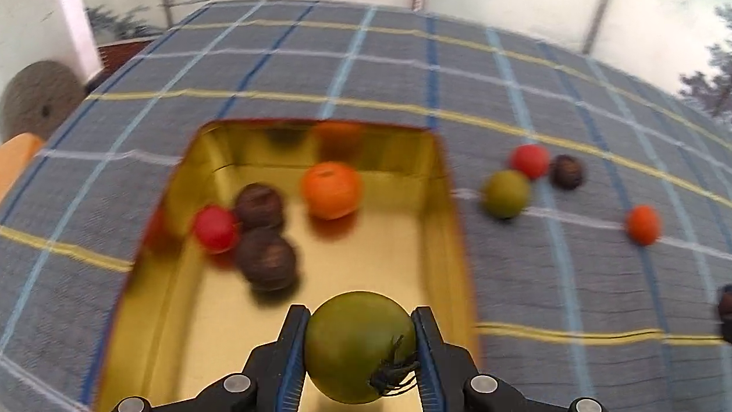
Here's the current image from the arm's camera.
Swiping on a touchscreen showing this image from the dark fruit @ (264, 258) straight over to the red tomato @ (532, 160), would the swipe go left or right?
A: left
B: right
B
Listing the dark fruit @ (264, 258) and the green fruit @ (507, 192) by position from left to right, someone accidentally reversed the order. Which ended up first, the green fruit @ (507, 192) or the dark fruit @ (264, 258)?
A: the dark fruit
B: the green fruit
B
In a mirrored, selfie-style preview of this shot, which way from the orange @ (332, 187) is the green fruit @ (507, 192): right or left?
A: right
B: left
B
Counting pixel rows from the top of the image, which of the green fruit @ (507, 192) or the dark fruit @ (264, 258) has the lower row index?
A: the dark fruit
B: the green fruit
B
